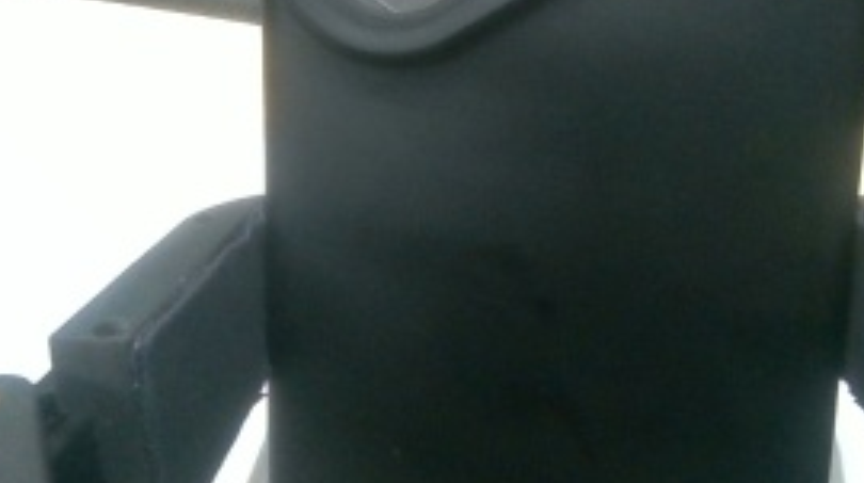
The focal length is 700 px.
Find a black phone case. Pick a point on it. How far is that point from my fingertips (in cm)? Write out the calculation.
Where the fingertips would meet: pixel (544, 223), depth ≈ 11.2 cm
Black phone case: pixel (568, 142), depth ≈ 8.1 cm
Forward = object depth - fingertip depth = 8.1 - 11.2 = -3.1 cm
Right of the fingertips ≈ 0.0 cm
Down from the fingertips ≈ -1.1 cm
Total distance = sqrt(forward^2 + right^2 + down^2) = sqrt((-3.1)^2 + 0.0^2 + (-1.1)^2) = 3.3 cm
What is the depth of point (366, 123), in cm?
8.2
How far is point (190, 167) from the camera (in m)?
0.281
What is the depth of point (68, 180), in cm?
27.4
